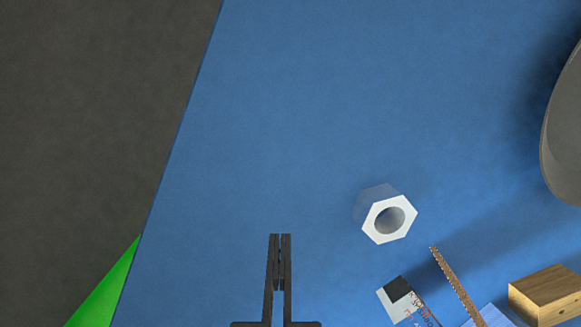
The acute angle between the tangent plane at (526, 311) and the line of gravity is 0°.
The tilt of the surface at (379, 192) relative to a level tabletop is 90°.
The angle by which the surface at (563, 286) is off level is 90°.
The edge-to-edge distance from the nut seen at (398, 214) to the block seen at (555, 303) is 7 inches.
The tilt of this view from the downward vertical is 21°.
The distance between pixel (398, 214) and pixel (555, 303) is 8 inches.
